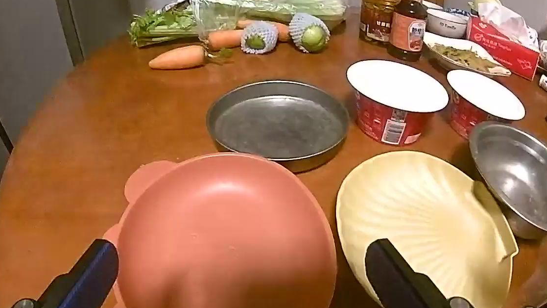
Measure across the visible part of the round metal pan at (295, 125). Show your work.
Real span ≈ 13.8 cm
Opposite edges: (215, 101), (343, 141)
Span in the image = √((343 - 215)² + (141 - 101)²) = 134 px
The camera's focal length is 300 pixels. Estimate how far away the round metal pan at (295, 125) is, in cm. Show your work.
Distance from the camera = focal length × real span / span in the image = 300 × 13.8 / 134 = 30.9 cm
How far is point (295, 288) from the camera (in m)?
0.16
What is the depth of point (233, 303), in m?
0.16
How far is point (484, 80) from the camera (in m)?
0.29
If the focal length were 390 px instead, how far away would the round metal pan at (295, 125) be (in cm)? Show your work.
Distance from the camera = focal length × real span / span in the image = 390 × 13.8 / 134 = 40.2 cm
